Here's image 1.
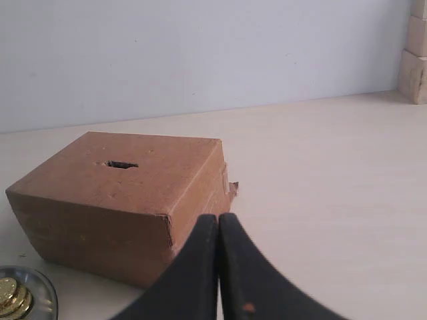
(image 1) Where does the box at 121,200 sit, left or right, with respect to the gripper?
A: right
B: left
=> B
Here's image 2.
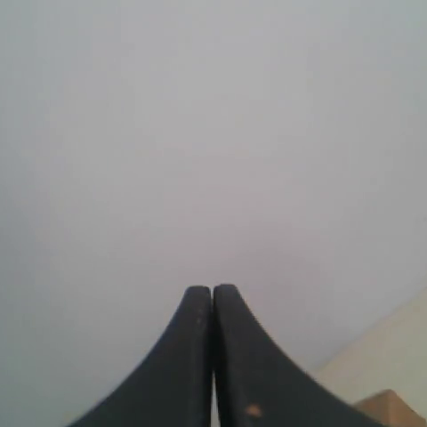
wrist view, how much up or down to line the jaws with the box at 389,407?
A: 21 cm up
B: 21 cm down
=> B
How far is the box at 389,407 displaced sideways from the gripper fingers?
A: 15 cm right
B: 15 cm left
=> A
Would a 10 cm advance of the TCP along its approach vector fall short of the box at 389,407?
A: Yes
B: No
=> A
